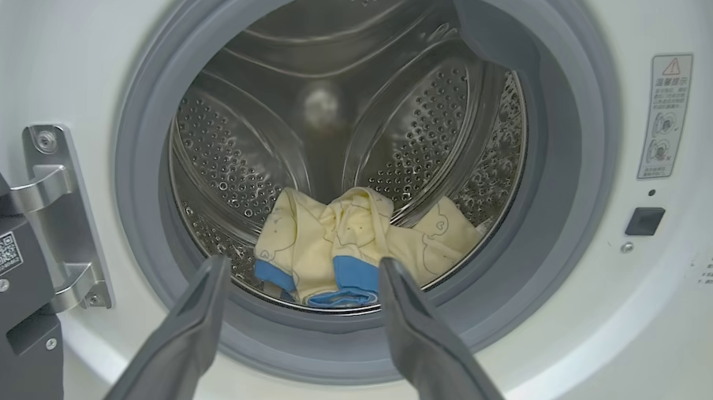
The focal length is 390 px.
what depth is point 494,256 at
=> Looks like 353 millimetres.
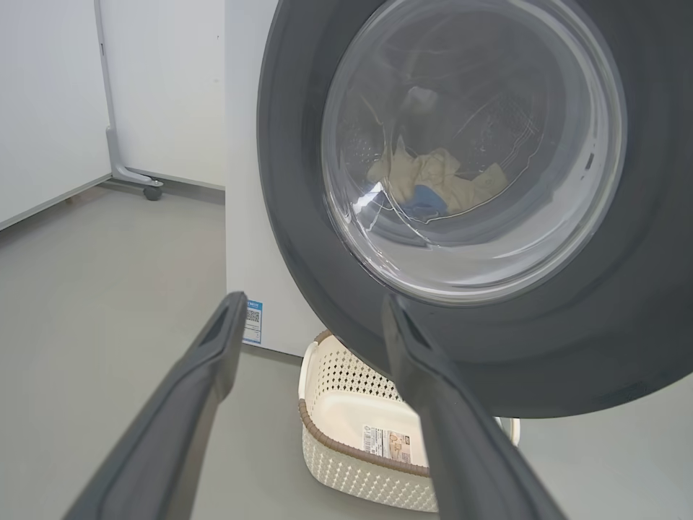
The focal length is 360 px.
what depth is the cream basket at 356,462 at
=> Looks like 443 millimetres.
